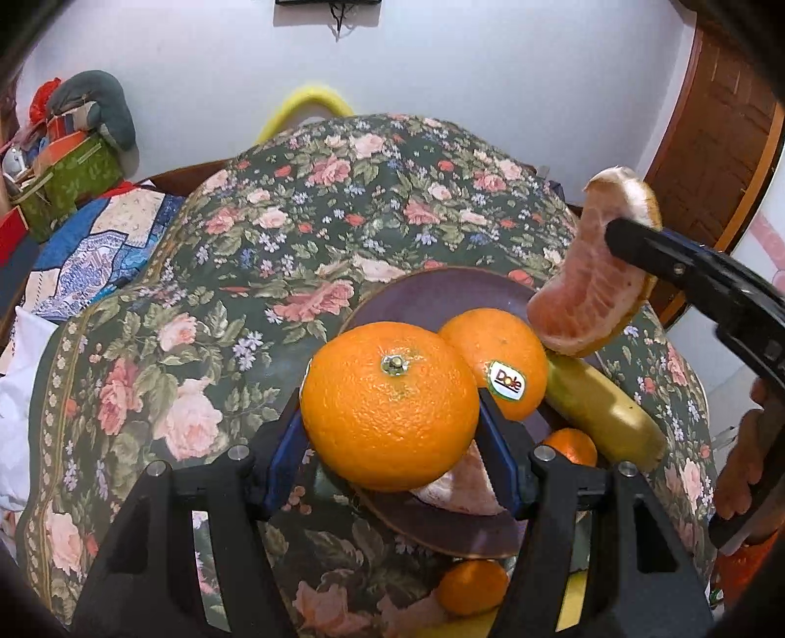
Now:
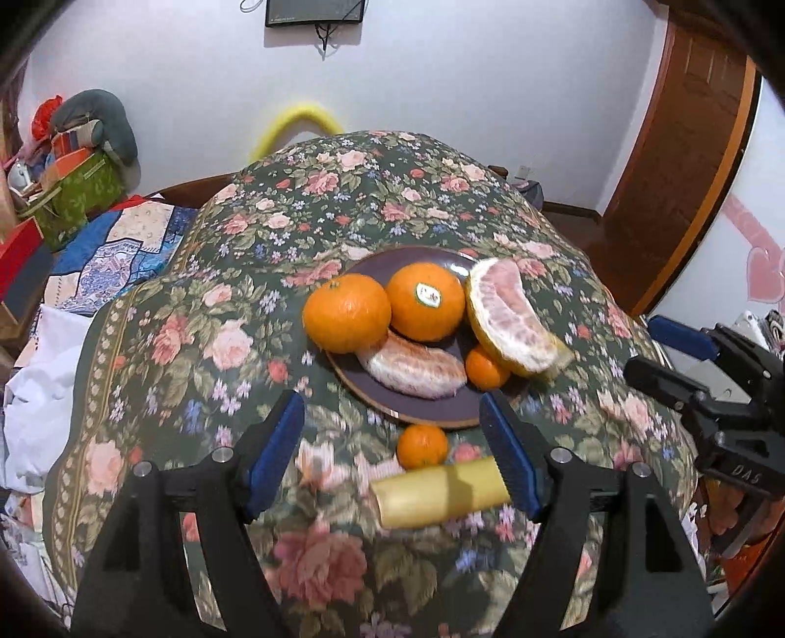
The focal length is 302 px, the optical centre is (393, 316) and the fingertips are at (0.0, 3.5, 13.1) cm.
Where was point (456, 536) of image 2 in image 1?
out of view
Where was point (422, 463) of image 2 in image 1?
[472, 608]
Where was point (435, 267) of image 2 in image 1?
[500, 317]
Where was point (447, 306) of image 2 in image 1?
[530, 394]
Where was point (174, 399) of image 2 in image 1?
[121, 492]
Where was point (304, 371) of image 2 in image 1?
[300, 479]
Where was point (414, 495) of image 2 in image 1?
out of view
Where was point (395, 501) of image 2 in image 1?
out of view
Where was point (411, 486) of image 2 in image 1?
out of view
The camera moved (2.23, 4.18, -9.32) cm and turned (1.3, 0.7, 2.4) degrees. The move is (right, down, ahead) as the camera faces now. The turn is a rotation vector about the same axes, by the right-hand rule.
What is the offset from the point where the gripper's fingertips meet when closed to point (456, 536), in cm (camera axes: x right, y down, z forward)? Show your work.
In image 1: out of view, so can't triangulate
Depth by eye: about 15.0 cm
Right of the camera: about 4.0 cm
Down from the camera: about 13.9 cm
Offset = (right, down, depth) - fingertips = (4.0, 13.9, 15.0) - (0.0, 3.5, 13.1) = (4.0, 10.4, 1.9) cm
Between the fingers? no
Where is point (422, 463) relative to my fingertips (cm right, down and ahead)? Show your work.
In image 1: (472, 608)
Lens distortion: too large to triangulate
Depth by eye: about 17.2 cm
Right of the camera: about 1.8 cm
Down from the camera: about 9.2 cm
Offset = (right, down, depth) - fingertips = (1.8, 9.2, 17.2) - (0.0, 3.5, 13.1) = (1.8, 5.7, 4.1) cm
Between the fingers? no
